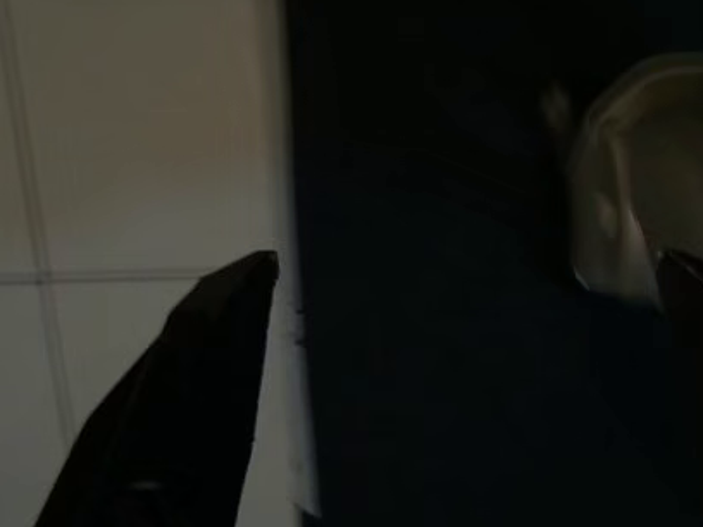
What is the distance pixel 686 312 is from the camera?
98mm

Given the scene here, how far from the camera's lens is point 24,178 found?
0.67 m

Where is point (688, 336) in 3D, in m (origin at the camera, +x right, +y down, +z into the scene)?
(0.048, 0.011, 0.097)

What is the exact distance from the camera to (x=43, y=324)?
2.290ft

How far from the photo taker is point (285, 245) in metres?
0.66

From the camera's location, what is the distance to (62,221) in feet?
2.21

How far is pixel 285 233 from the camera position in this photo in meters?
0.66

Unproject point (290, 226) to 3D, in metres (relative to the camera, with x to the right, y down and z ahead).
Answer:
(-0.056, -0.035, 0.654)

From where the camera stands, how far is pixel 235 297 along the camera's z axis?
0.313 ft

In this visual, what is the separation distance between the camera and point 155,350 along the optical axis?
0.09 m

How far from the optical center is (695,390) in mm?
93
